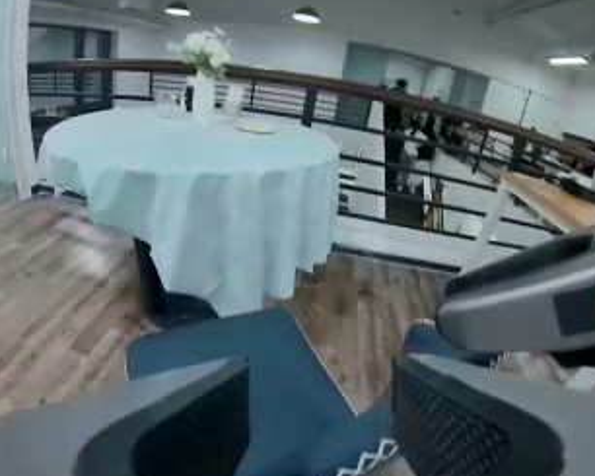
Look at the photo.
How far off is point (168, 96) from whoever took this picture (m)? Just the number. 1.02
Looking at this photo, is point (310, 183) or point (489, 321) farther from where the picture was taken? point (310, 183)
Tell me how far into the scene point (490, 222) sits, measured from the camera. Answer in m. Just the number. 1.31
